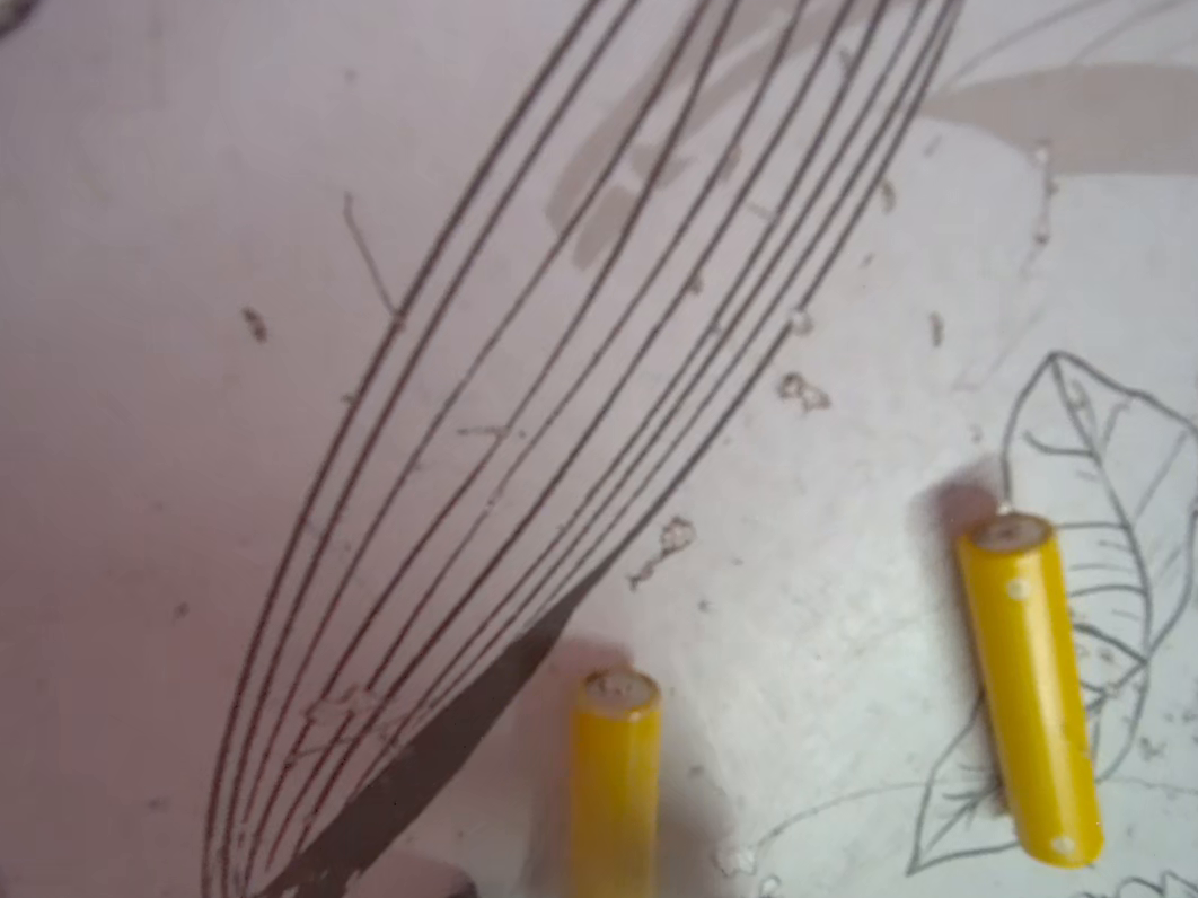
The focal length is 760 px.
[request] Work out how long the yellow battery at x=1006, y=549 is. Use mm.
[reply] The maximum extent of the yellow battery at x=1006, y=549 is roughly 44 mm.
